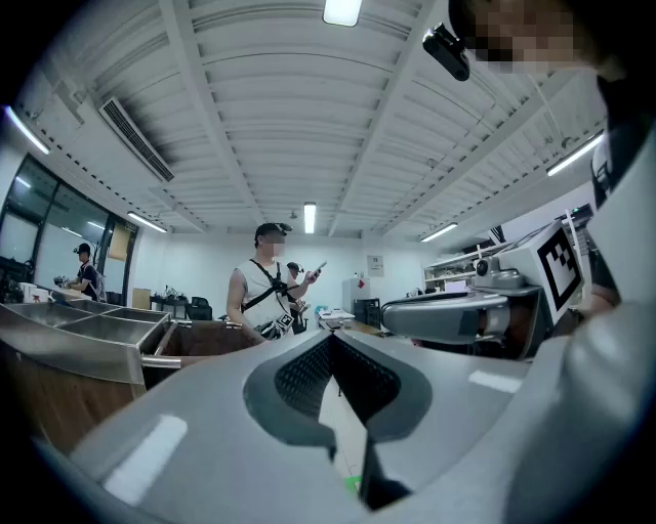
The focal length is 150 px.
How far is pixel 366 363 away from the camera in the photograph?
0.072 m

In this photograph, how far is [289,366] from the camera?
6.4 cm

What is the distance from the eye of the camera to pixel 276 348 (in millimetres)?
76

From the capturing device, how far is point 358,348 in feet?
0.265

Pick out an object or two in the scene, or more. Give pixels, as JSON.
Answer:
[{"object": "cart", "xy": [92, 337]}]

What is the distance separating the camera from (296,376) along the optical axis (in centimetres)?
6.7

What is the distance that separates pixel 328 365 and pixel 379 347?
0.043 metres

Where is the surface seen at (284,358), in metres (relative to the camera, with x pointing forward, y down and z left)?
(0.066, 0.050, 0.022)

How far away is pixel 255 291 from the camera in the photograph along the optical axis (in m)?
0.964

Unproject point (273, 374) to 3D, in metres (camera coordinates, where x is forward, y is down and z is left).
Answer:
(0.055, 0.051, 0.024)

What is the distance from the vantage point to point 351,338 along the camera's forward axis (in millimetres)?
93

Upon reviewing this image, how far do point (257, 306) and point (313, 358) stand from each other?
1.022 metres

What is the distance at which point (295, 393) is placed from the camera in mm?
64

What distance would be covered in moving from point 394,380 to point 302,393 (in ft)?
0.166
